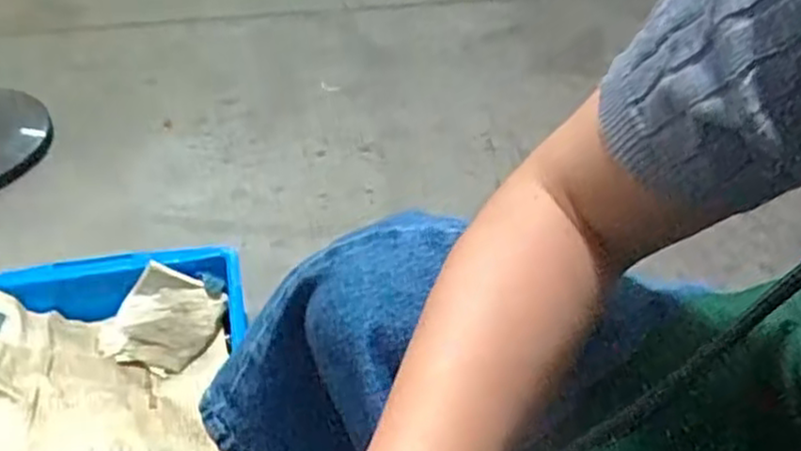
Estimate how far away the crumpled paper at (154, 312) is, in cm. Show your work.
Endpoints: (174, 269), (117, 362)
Actual size ≈ 13.5 cm
Apparent size = √((174 - 117)² + (362 - 269)²) = 109 px
Focal length ≈ 740 px
Distance = focal length × actual size / apparent size = 740 × 13.5 / 109 = 91.7 cm
